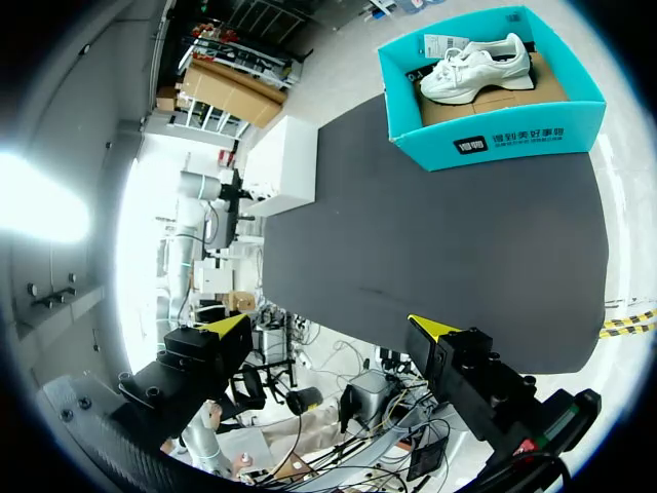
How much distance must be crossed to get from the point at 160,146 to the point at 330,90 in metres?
4.093

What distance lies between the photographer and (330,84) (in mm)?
2059

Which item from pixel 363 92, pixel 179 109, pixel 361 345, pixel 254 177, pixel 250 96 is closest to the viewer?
pixel 254 177

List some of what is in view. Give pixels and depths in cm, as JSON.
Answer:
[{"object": "teal shoebox", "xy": [493, 144], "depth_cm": 26.0}]

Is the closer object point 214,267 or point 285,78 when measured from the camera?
point 285,78

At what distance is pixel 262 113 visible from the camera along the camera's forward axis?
10.041 feet

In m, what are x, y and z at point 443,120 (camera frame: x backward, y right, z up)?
(-0.388, 0.257, 0.276)

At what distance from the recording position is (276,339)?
198.5 cm

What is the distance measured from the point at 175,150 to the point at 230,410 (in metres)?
5.031

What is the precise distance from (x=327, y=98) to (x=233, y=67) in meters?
1.769

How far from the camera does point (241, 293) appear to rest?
2.946m

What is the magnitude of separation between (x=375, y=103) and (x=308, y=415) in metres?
2.005

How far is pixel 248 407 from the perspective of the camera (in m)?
1.671

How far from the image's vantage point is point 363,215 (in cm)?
56.5

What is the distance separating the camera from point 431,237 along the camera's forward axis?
1.372 ft

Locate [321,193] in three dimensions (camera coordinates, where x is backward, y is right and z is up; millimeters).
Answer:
(-707, -29, 161)

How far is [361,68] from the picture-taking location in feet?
5.532

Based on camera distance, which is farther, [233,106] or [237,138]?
[237,138]
